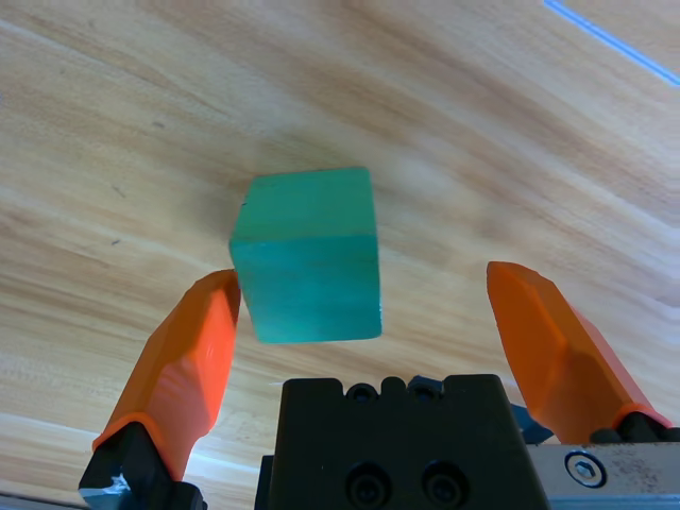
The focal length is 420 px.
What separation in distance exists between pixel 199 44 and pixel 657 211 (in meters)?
0.165

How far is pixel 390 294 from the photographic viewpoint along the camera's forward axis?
0.579 ft

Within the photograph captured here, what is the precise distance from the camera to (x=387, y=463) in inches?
2.55

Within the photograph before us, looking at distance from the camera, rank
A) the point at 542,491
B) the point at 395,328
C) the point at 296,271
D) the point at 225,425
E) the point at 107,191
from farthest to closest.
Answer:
1. the point at 225,425
2. the point at 395,328
3. the point at 107,191
4. the point at 296,271
5. the point at 542,491

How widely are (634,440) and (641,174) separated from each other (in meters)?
0.102

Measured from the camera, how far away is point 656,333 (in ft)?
0.622

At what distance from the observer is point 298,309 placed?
0.410ft

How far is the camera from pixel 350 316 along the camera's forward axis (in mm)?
127

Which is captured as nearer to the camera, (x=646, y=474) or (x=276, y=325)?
(x=646, y=474)

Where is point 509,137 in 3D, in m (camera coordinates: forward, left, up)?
(0.134, -0.055, 0.039)

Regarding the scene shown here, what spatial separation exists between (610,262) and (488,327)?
56mm

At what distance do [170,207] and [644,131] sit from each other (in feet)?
0.530

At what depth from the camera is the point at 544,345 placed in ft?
0.339

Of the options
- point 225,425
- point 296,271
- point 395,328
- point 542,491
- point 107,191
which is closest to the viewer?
point 542,491

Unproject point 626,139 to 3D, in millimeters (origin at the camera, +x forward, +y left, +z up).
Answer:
(134, -93, 38)

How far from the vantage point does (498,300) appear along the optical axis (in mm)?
132

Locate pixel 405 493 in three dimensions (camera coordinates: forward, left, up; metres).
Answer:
(0.061, -0.010, -0.034)

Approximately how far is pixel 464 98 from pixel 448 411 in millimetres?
95

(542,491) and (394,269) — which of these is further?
(394,269)

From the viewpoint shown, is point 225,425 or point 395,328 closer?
point 395,328

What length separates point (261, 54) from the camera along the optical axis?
12.0 cm

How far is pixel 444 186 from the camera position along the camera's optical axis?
145 mm

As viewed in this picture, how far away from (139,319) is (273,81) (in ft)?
0.406
